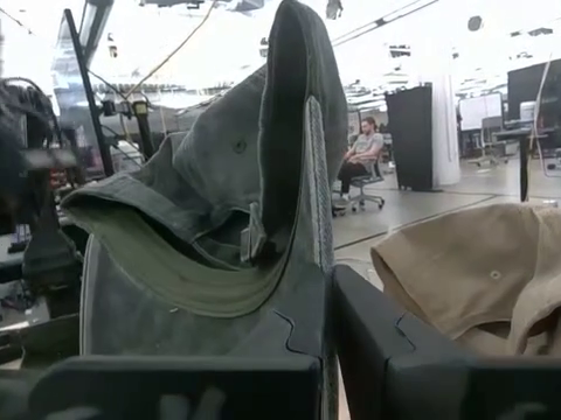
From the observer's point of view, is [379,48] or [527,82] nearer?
[527,82]

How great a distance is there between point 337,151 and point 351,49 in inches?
215.05

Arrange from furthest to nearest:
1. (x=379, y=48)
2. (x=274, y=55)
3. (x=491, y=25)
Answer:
(x=379, y=48) > (x=491, y=25) > (x=274, y=55)

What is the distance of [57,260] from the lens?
61.2 cm

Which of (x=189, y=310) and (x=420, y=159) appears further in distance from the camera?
(x=420, y=159)

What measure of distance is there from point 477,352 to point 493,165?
19.090 ft

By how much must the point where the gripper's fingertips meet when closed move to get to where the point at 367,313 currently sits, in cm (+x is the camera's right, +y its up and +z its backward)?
(0.3, -0.1, 3.5)

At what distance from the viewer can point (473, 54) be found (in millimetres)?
4734

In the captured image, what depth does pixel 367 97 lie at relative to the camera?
520.1 cm

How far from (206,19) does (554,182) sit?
3.950 meters

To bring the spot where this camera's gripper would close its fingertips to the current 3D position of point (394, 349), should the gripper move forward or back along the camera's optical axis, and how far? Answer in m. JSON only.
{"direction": "back", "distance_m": 0.048}

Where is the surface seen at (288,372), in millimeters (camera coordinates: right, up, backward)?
(1, -15, -36)

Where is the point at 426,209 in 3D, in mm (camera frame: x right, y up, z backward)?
(1818, 7, -4680)

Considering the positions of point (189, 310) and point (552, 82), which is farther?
point (552, 82)

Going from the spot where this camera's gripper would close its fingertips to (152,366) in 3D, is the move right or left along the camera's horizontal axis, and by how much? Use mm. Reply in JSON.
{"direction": "left", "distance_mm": 26}

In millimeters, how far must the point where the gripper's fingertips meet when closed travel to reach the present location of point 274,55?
75

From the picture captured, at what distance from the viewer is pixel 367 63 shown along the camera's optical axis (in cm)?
509.2

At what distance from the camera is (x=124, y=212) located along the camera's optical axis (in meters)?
0.179

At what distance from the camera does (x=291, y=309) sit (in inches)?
2.95

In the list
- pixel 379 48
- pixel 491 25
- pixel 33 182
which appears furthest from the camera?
pixel 379 48

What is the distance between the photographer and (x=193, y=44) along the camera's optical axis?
14.533ft

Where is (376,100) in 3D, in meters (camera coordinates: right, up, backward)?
(1.338, 1.514, -5.223)

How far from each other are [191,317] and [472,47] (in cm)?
560.0

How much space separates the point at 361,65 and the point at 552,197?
2.952m

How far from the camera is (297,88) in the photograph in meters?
0.128

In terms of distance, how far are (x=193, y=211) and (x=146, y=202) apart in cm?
2.2

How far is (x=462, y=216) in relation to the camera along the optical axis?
347 millimetres
